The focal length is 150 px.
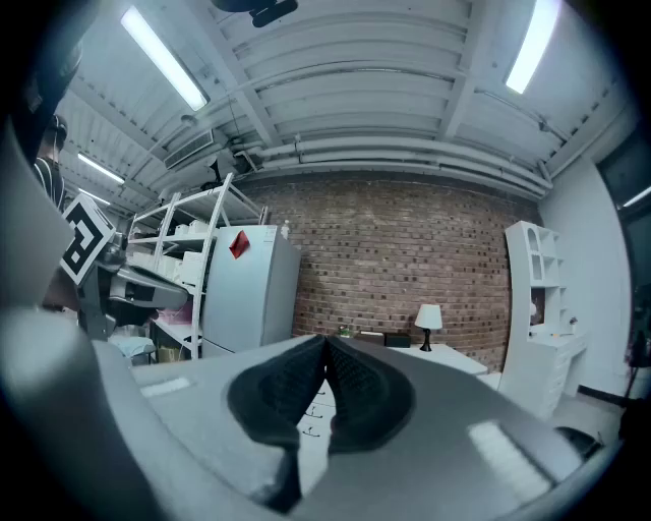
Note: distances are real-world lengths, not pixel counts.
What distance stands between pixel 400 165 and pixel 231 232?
70.65 inches

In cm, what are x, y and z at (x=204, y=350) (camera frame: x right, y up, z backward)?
(-90.0, -67.7, -89.0)

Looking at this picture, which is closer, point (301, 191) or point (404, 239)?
point (404, 239)

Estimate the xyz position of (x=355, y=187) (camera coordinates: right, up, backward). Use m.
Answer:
(0.353, 0.834, -1.649)

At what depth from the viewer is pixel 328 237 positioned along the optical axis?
157.3 cm

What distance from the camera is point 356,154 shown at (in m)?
1.440

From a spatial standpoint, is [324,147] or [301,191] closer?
[324,147]

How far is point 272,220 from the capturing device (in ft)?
5.802

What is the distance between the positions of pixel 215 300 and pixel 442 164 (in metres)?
2.598

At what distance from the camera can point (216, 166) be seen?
152.1 cm

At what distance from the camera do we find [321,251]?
1552 millimetres

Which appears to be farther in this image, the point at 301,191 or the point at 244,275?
the point at 301,191

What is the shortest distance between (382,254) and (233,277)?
1280 millimetres

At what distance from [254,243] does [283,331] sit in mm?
735

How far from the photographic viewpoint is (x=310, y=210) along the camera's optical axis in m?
1.690

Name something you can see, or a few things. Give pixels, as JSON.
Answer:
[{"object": "drawer handles", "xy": [311, 414]}]

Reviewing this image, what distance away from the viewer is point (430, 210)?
56.11 inches

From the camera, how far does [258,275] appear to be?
923 mm
